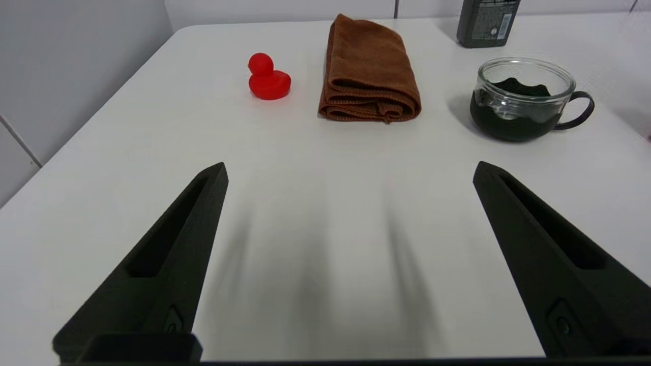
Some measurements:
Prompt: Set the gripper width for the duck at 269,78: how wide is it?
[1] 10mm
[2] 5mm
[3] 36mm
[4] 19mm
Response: 3

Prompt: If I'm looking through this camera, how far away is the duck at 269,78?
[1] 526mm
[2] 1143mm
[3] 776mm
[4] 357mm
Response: 4

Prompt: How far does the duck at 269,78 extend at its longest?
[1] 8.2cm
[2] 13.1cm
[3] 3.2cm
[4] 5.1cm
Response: 4

